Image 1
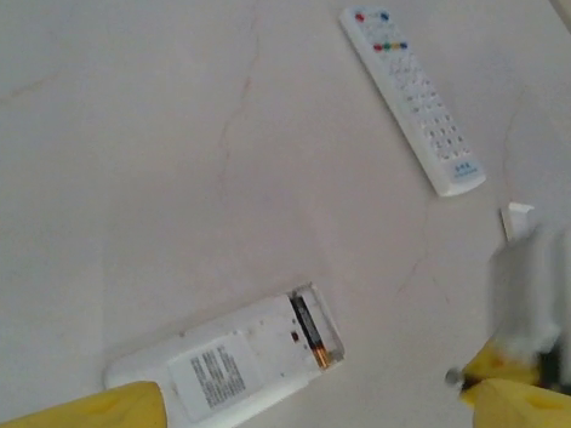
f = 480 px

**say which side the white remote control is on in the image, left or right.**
right

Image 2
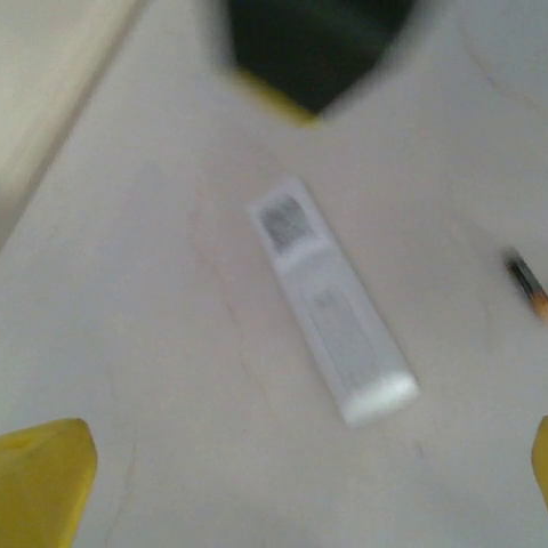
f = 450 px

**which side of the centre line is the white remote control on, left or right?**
right

